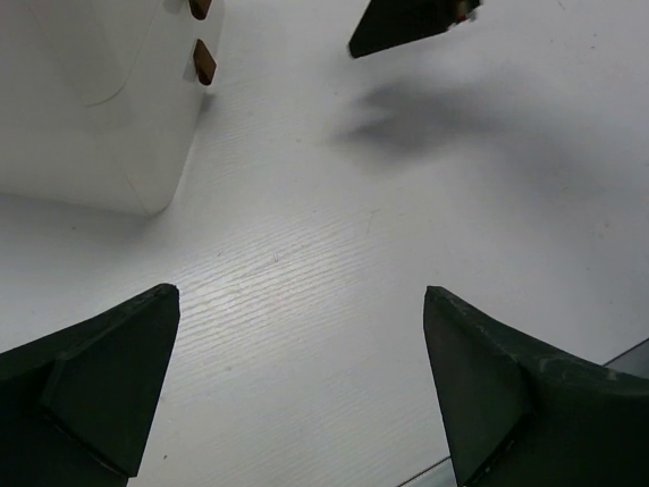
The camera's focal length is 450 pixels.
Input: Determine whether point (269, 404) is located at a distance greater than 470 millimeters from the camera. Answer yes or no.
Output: No
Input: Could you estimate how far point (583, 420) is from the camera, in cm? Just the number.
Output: 6.1
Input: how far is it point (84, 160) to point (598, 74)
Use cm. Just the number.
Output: 54.7
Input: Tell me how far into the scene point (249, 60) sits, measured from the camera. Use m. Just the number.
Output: 0.456
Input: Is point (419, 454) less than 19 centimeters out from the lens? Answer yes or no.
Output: No
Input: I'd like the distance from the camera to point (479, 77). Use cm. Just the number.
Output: 49.1
